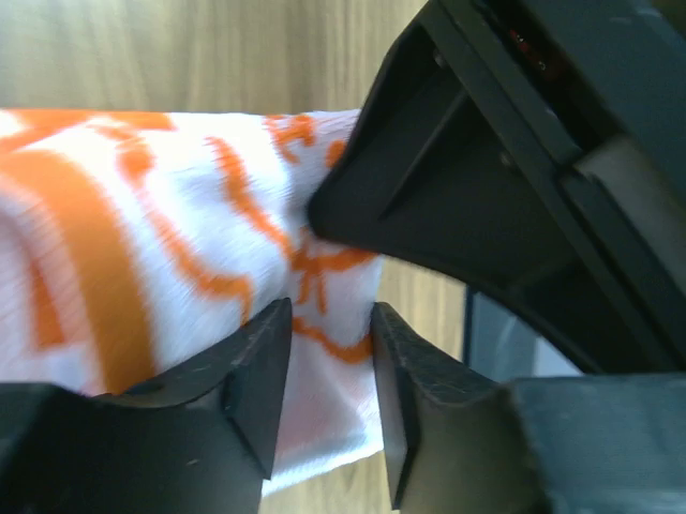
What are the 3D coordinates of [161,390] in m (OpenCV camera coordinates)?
(-0.032, 0.022, 0.072)

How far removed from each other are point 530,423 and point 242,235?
10.6 centimetres

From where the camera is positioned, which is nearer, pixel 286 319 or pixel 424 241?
pixel 424 241

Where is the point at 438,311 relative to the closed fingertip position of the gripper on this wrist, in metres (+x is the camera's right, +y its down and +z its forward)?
(0.061, 0.012, 0.101)

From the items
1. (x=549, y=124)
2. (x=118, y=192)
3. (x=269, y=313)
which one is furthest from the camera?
(x=269, y=313)

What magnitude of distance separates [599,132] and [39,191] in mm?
109

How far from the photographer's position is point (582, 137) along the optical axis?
6.9cm

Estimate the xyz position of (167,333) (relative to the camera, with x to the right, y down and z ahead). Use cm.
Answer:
(-4.6, 1.8, 10.7)

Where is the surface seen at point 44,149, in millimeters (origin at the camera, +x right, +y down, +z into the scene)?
(-67, -25, 92)

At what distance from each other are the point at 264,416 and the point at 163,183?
6.5cm

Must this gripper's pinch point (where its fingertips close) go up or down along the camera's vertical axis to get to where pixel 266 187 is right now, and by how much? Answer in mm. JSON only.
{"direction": "up", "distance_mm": 40}

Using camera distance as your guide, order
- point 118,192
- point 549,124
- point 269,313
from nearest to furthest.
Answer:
point 549,124 < point 118,192 < point 269,313

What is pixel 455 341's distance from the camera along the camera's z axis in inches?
10.71

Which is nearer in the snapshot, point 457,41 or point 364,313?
point 457,41

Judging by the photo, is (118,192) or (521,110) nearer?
(521,110)

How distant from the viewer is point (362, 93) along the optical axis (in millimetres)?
176

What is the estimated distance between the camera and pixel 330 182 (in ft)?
0.439

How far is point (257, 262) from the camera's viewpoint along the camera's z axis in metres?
0.129

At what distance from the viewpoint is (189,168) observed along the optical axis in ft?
0.371

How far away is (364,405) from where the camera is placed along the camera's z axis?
0.494ft

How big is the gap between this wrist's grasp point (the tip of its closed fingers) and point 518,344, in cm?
26.0

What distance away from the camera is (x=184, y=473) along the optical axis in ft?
0.196

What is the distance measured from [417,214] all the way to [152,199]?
68 mm

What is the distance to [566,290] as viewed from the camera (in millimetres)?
81

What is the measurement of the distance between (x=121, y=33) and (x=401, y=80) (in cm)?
7.3

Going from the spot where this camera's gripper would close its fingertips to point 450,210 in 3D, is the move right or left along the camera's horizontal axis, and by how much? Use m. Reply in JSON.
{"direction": "right", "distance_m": 0.031}
